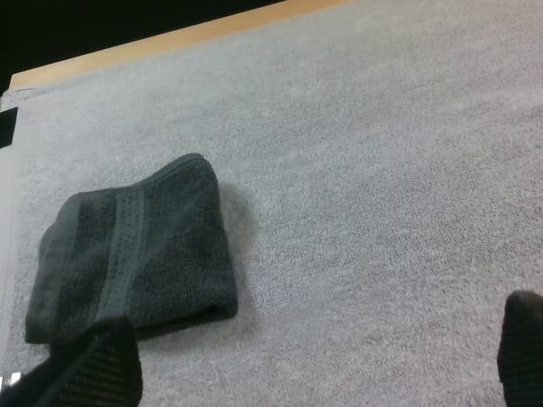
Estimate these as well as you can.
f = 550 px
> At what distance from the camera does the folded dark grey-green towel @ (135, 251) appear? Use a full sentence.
From where the picture was taken, the folded dark grey-green towel @ (135, 251) is about 15.4 inches away.
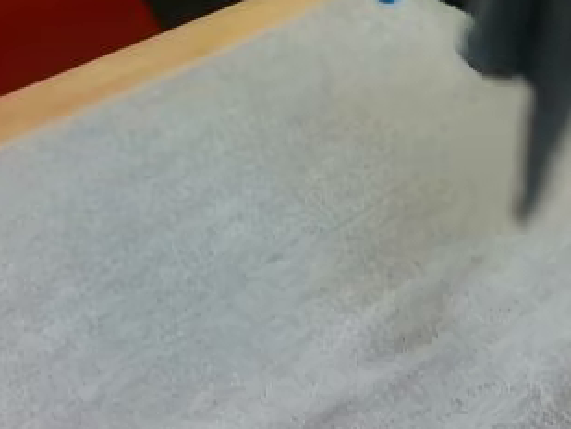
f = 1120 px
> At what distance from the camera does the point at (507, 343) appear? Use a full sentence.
From where the picture was taken, the point at (507, 343) is about 19.8 inches away.
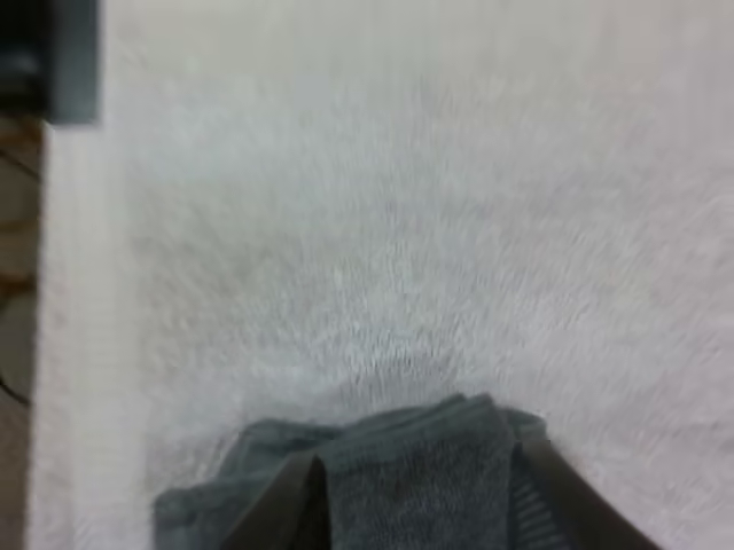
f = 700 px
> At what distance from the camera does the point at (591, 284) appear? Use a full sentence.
From where the picture was taken, the point at (591, 284) is about 11.3 inches away.
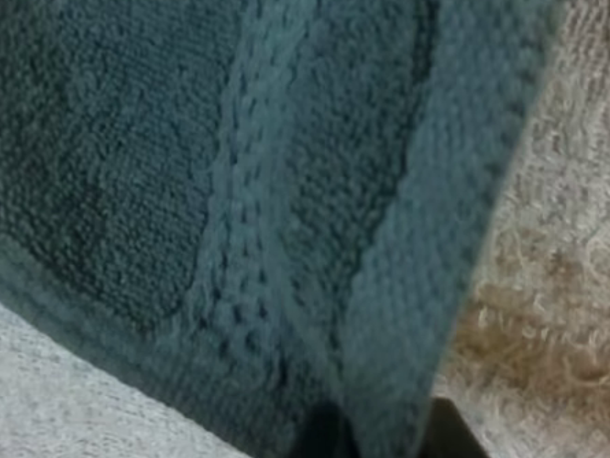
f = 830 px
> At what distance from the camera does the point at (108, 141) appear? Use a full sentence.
From where the picture was taken, the point at (108, 141) is about 5.6 inches away.
